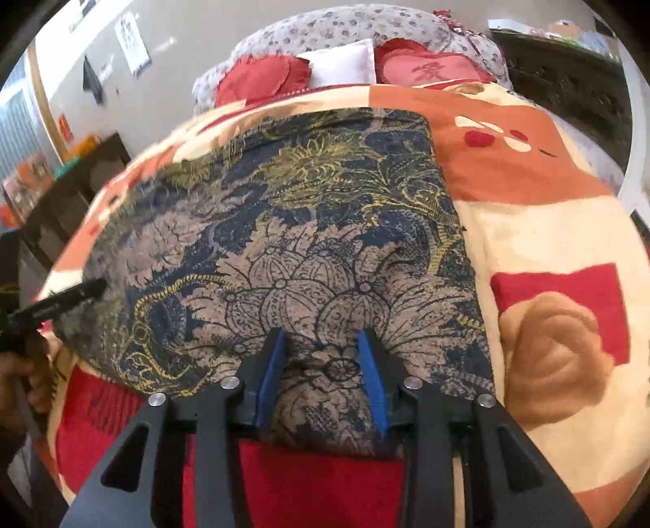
Q: Can you tell me which is farther away, the spot at pixel (476, 301) or the spot at pixel (334, 250)?
A: Farther: the spot at pixel (334, 250)
Q: From where the camera is, is the spot at pixel (305, 235) the more distant one compared to the spot at pixel (328, 347)? True or false?
A: True.
Q: Could you check which is nearer to the camera, the spot at pixel (190, 153) or the spot at pixel (459, 411)?
A: It looks like the spot at pixel (459, 411) is nearer.
Q: What's the camera depth reading for the spot at pixel (165, 319)?
A: The spot at pixel (165, 319) sits about 12.8 centimetres away.
Q: Estimate the distance that separates the spot at pixel (476, 301) and the spot at pixel (328, 347).
A: About 7.7 centimetres apart.
